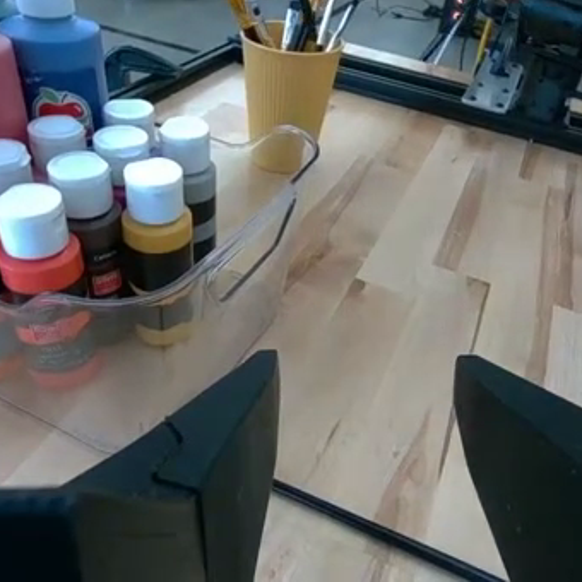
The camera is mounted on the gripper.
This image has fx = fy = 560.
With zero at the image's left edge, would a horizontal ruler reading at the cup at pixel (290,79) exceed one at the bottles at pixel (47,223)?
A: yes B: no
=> A
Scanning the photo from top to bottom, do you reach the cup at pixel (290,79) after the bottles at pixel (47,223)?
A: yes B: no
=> B
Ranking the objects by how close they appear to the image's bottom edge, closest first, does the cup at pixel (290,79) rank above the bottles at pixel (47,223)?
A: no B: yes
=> A
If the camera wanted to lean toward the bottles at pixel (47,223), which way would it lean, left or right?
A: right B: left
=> B
